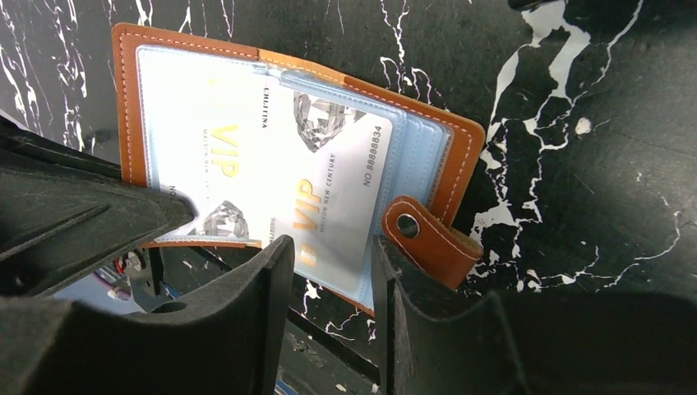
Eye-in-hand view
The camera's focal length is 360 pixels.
Euclidean distance to the card holder at [436, 139] from fingertips	2.4 inches
